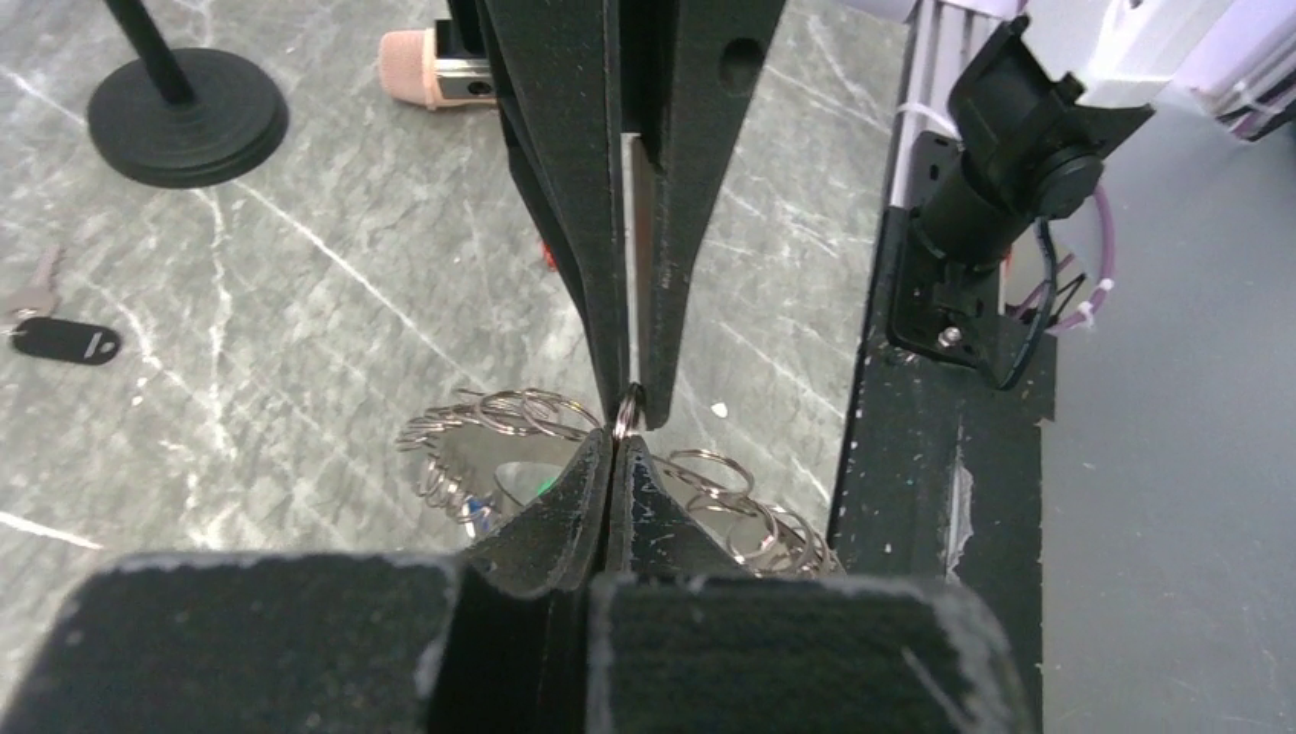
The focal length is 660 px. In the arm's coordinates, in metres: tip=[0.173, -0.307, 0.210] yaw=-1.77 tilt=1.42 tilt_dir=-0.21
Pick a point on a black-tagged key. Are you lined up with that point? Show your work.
Black-tagged key: pixel (60, 340)
Spot straight below the gripper: (581, 610)
Offset right in the image ~ -0.278 m
Offset up in the image ~ 0.119 m
Image right, in the arm's axes = (cos(yaw), sin(yaw)) = (cos(-1.77), sin(-1.77)) = (-0.198, -0.980)
Image up, in the arm's axes = (-sin(yaw), cos(yaw)) = (0.980, -0.198)
Move = offset right * image right + offset up * image up = -0.278 * (-0.198, -0.980) + 0.119 * (0.980, -0.198) = (0.172, 0.249) m
New position = tip + move = (0.173, -0.307) + (0.172, 0.249) = (0.345, -0.058) m
Length of the move = sqrt(0.172**2 + 0.249**2) = 0.303 m
Lined up (within 0.02 m)? 0.303 >= 0.02, so no
